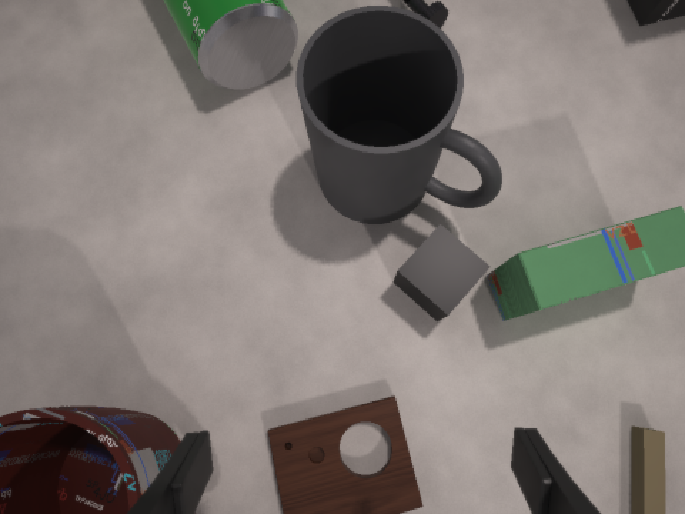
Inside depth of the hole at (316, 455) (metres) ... 0.004
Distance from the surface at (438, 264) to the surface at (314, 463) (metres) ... 0.130
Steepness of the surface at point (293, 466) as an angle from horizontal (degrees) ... 0
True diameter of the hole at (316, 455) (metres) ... 0.009
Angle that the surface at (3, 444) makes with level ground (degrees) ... 86
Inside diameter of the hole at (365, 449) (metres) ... 0.030
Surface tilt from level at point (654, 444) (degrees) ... 0
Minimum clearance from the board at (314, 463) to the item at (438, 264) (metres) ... 0.051
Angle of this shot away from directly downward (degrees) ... 14
